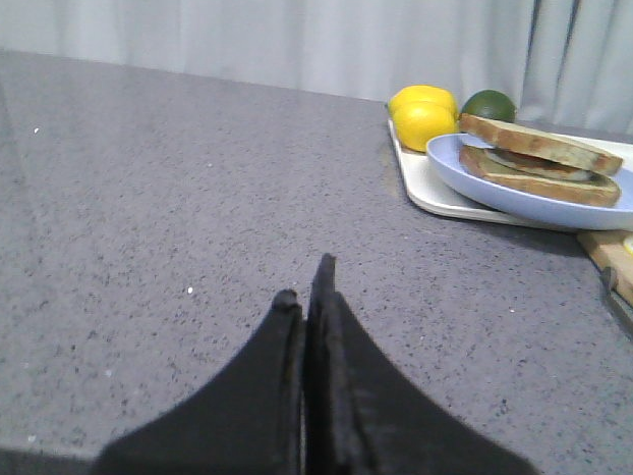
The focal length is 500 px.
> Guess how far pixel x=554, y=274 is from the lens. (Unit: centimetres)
40.7
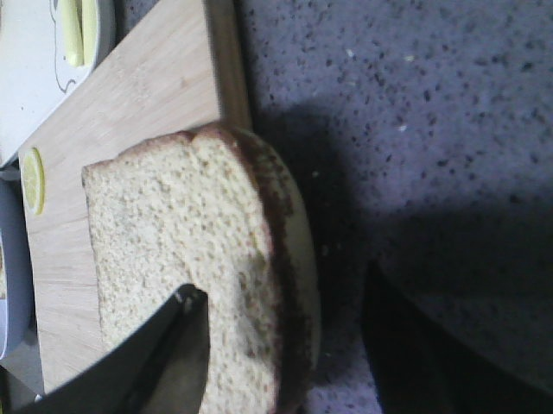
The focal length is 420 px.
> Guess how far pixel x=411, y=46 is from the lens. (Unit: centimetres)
12.6
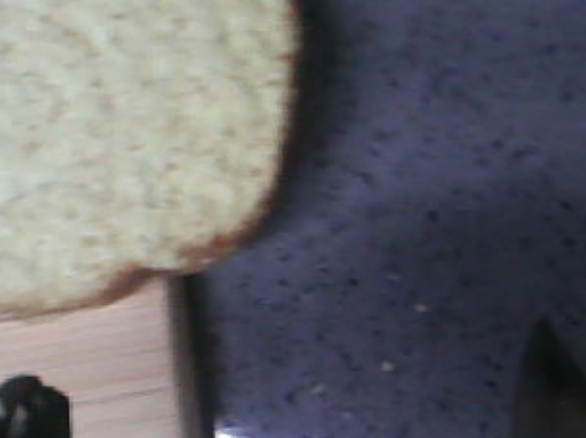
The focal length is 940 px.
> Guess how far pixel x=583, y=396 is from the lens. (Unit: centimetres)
10.3
